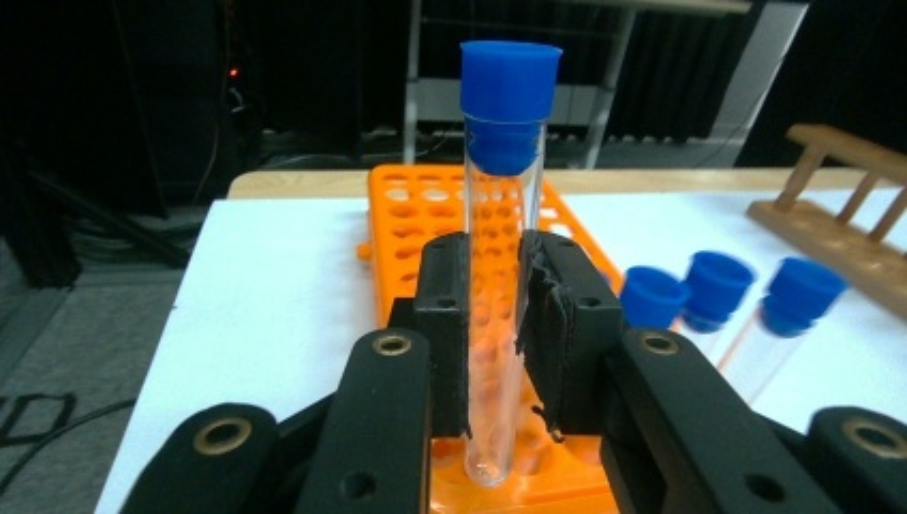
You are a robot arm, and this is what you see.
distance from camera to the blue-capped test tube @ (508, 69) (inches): 2.6
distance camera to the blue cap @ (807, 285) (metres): 0.124
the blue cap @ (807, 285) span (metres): 0.022
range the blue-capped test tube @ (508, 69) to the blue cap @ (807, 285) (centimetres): 11.1
